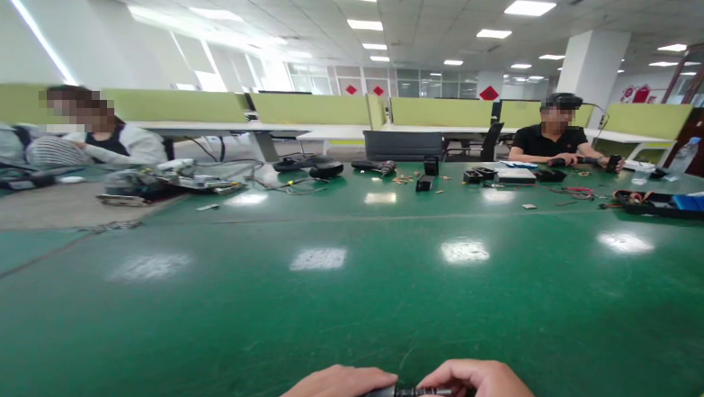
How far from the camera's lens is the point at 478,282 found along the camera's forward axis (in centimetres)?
42.8

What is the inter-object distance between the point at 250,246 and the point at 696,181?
1.748 m

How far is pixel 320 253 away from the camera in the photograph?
2.056 ft

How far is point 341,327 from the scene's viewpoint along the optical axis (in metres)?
0.389

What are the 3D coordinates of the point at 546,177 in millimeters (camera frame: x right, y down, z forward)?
(757, -134, 973)

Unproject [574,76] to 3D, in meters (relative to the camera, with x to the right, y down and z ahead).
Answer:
(4.174, -3.214, 4.862)

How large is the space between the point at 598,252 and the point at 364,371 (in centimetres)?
55.1

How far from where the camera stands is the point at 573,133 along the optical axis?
1389 mm

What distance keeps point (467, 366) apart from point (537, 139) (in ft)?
5.873

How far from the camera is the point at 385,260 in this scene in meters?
0.553

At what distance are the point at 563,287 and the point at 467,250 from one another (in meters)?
0.215

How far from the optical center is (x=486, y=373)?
0.200m

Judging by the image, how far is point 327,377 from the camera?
0.236m

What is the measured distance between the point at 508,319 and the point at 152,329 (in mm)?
490

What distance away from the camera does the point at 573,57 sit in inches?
183.11

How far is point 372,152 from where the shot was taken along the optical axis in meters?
1.761

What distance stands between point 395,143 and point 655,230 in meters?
1.418

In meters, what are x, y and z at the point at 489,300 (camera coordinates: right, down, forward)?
(0.207, 0.213, 0.377)
